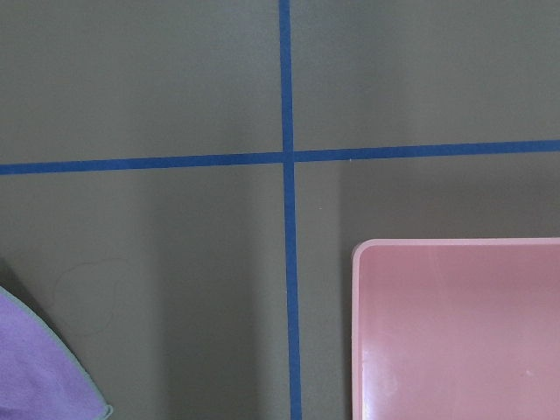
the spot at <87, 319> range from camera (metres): 0.387
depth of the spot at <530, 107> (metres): 0.358
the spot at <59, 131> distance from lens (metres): 0.390
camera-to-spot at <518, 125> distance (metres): 0.359
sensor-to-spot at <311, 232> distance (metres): 0.372
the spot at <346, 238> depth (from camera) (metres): 0.369
